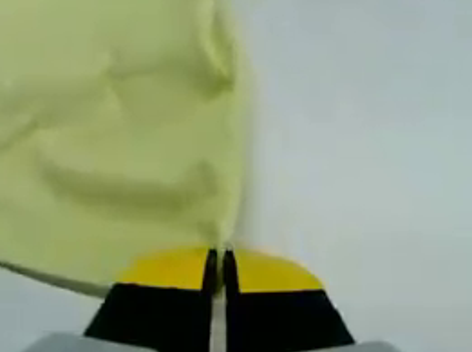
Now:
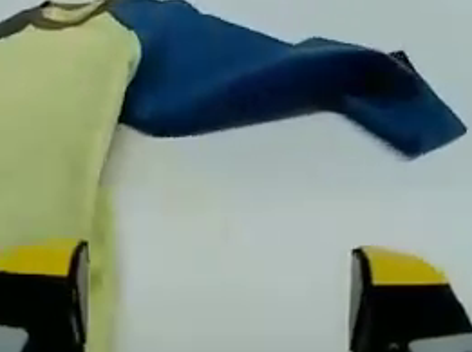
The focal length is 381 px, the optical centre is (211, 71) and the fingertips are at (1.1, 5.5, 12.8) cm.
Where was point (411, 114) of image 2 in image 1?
out of view
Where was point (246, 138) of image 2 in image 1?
out of view
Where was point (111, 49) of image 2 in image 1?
out of view
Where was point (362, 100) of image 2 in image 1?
out of view
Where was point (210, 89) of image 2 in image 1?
out of view
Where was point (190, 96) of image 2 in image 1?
out of view
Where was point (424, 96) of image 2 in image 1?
out of view
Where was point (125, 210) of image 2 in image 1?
[244, 20]
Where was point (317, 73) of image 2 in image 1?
out of view
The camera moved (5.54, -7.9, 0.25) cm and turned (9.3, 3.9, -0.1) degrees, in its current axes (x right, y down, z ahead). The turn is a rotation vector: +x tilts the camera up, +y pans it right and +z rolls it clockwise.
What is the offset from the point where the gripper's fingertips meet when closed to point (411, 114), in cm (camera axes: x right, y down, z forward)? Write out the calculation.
Same point in image 1: out of view, so can't triangulate
Depth by eye ≈ 22.6 cm
Right of the camera ≈ 13.2 cm
Down from the camera ≈ 2.8 cm
Offset = (right, down, depth) - fingertips = (13.2, 2.8, 22.6) - (1.1, 5.5, 12.8) = (12.1, -2.7, 9.8) cm
If I closed now, would that point be between the fingertips? no
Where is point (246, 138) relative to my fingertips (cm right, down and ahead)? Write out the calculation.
Same point in image 1: out of view, so can't triangulate
Depth by eye ≈ 25.0 cm
Right of the camera = (x - centre x) · depth / focal length = (246 - 211) · 25.0 / 381 = 2.3 cm
Down from the camera = (y - centre y) · depth / focal length = (138 - 71) · 25.0 / 381 = 4.4 cm
Offset = (right, down, depth) - fingertips = (2.3, 4.4, 25.0) - (1.1, 5.5, 12.8) = (1.2, -1.1, 12.2) cm
If I closed now, would that point be between the fingertips? no
